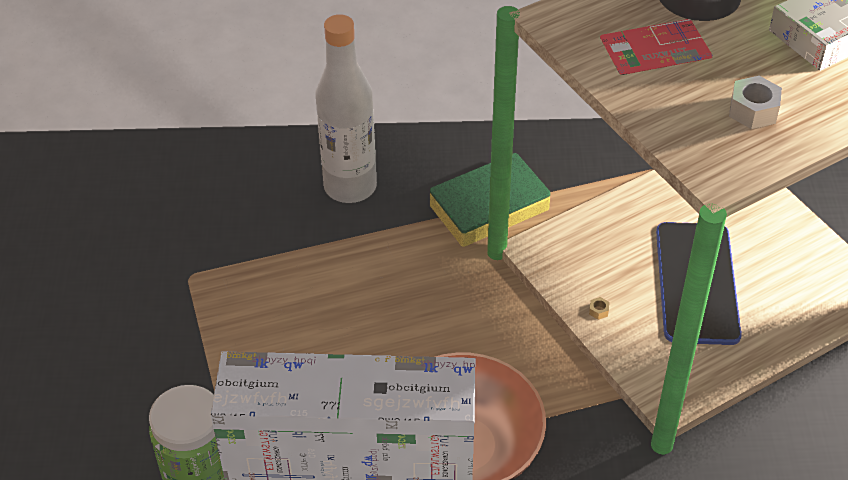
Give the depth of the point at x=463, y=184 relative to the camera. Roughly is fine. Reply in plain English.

About 1.5 m from the camera.

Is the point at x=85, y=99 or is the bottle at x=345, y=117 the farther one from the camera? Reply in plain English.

Farther: the point at x=85, y=99

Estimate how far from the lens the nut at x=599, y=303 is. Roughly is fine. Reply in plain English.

It's about 1.4 m away.

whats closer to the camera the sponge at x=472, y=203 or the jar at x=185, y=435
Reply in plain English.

Pretty sure it's the jar.

